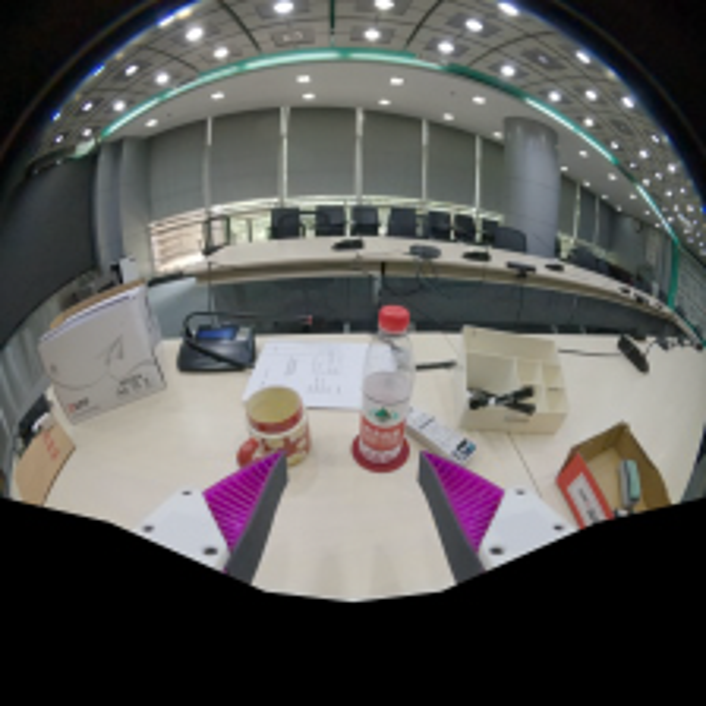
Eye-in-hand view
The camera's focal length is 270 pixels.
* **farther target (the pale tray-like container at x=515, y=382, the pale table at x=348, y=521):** the pale tray-like container
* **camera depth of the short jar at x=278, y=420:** 0.334 m
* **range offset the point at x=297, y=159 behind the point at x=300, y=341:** 3.164 m
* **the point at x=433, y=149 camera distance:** 4.115 m
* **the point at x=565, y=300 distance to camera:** 2.094 m
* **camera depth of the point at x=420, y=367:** 0.596 m
